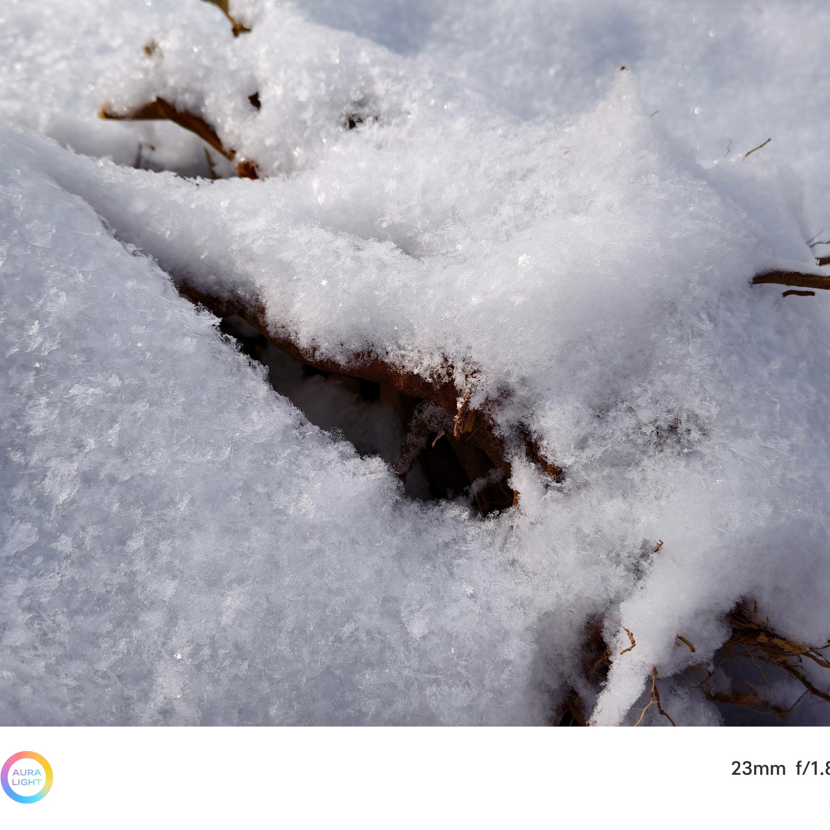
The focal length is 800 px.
At what distance from the camera does the brown wood at (826, 280) appear? Measure in millimetres.
Somewhere near 267 mm.

Has the brown tree branch at (183, 121) got more than 800 mm of space between it and the camera?
no

Give me the depth of pixel (110, 695). Measure in millimetres.
It's 250 mm away.

Pixel (199, 634) is how far from the camera? Measure in millimetres.
Somewhere near 257 mm.

Please tell me the depth of pixel (372, 259) as seen from the camera. Measure in millimetres.
291 mm.

Is distance camera to pixel (391, 367) smaller than 640 mm?
yes

How far is the brown tree branch at (183, 121) from pixel (372, 259)? Measure in millimetres.
My estimate is 143 mm.

